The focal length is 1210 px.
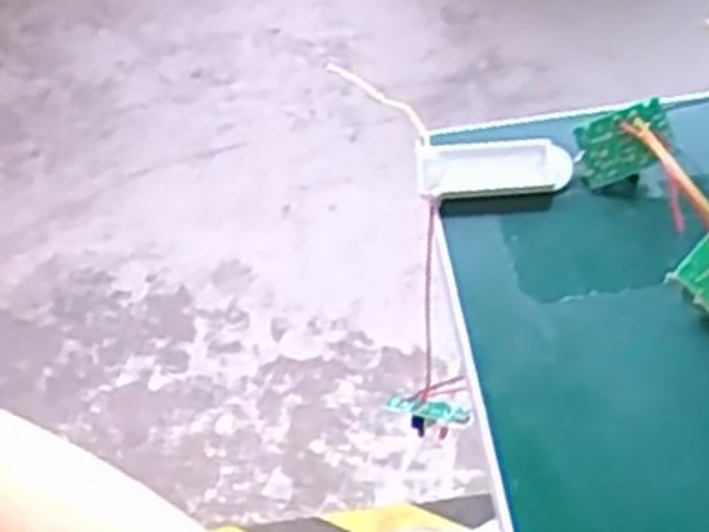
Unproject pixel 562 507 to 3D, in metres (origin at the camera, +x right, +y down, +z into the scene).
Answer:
(0.064, 0.074, 0.367)

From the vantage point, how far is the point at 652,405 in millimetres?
393

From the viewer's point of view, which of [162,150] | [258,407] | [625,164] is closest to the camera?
[625,164]

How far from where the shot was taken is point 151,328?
1391 mm

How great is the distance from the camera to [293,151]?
5.106ft

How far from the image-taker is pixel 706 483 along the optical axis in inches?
14.56

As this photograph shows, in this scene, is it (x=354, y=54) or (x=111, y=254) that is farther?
(x=354, y=54)

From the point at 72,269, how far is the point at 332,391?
0.376 m

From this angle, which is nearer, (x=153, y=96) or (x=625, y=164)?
(x=625, y=164)

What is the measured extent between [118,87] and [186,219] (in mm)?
307

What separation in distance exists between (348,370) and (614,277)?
91.5cm

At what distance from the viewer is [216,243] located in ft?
4.791

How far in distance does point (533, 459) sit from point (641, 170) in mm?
134

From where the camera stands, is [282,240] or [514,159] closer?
[514,159]

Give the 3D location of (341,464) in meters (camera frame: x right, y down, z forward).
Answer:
(-0.013, 0.206, 1.248)

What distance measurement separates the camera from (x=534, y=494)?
1.221 ft

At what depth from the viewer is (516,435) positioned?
1.280ft

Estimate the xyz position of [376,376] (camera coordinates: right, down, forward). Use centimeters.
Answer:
(2.4, 12.2, 133.3)

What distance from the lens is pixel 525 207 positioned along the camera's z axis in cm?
45.2

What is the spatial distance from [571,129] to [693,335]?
10.1cm

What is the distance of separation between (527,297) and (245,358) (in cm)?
94.7

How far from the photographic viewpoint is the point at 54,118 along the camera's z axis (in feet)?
5.399

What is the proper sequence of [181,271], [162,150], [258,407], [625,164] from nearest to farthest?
[625,164]
[258,407]
[181,271]
[162,150]
